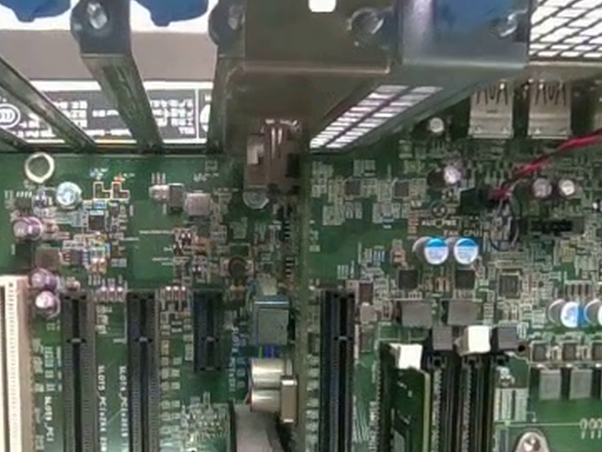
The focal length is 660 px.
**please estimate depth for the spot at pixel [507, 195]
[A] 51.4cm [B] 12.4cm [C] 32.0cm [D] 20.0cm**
D

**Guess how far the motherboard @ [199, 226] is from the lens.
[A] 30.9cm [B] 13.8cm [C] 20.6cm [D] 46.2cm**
C

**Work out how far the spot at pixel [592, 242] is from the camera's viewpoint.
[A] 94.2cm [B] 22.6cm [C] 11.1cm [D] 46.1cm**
B

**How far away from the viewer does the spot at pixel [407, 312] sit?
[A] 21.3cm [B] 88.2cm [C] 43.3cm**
A

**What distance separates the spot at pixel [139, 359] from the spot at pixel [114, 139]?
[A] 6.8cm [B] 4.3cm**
A

